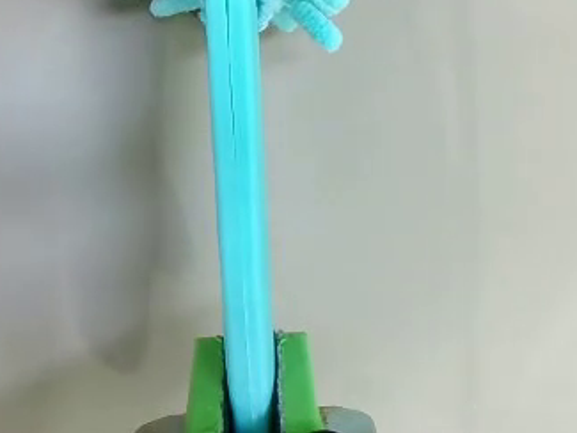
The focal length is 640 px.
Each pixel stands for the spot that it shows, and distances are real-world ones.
Give an estimate of the distance between the point at (x=458, y=133) and the point at (x=503, y=348). Answer in a sentence. A straight line from the point at (x=458, y=133) to the point at (x=503, y=348) would be 0.091 metres long.
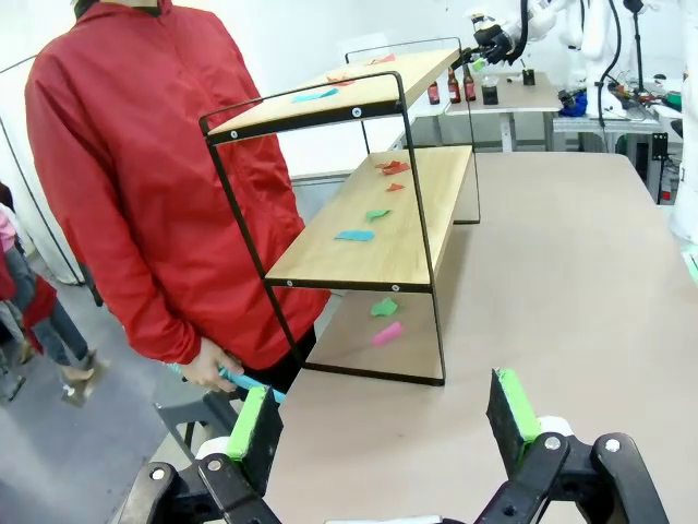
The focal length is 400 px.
Give an estimate of the distance between the point at (x=46, y=242) and the point at (x=353, y=97). Answer in a sentence. A straight line from the point at (x=46, y=242) to the point at (x=353, y=97) would be 3.720 metres long.
